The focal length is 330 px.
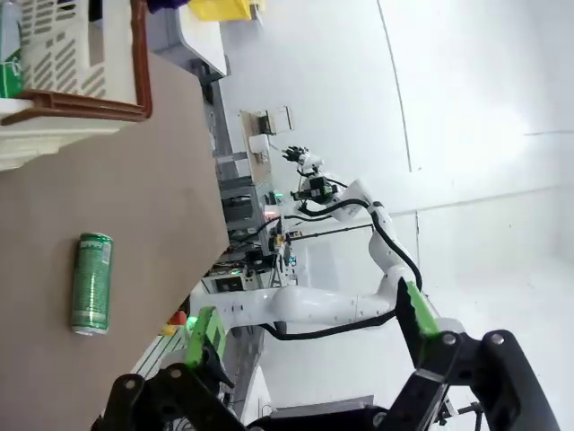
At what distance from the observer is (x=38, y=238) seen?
1.027 feet

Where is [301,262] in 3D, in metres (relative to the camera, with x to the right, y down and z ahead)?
(0.118, 0.368, 2.853)

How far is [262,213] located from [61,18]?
2335mm

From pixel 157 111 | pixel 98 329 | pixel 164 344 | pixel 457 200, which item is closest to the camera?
pixel 98 329

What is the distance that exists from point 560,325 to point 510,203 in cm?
196.7

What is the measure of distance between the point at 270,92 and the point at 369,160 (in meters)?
1.556

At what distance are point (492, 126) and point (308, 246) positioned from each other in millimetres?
3232

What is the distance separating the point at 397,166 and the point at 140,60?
4.205 m

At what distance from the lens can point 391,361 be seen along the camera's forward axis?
3.329 metres

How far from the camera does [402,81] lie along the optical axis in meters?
3.785

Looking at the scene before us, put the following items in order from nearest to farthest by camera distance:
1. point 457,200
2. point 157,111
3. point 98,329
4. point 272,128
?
point 98,329 → point 157,111 → point 272,128 → point 457,200

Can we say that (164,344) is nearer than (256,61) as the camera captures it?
Yes

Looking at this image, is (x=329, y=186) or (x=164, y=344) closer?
(x=164, y=344)

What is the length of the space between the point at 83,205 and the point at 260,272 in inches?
105.63

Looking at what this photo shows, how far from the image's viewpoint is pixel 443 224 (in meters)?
4.268

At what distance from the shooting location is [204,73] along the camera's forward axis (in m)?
3.328

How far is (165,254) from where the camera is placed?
0.663 metres

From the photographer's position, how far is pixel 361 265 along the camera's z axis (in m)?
4.288

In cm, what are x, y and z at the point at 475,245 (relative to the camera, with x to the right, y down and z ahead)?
(280.7, 37.0, 431.3)

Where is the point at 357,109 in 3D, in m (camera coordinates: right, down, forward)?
(0.884, -1.419, 3.946)

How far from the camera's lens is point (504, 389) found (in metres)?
0.072

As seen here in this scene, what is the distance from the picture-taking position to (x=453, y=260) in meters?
4.414

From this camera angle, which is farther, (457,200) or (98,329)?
(457,200)
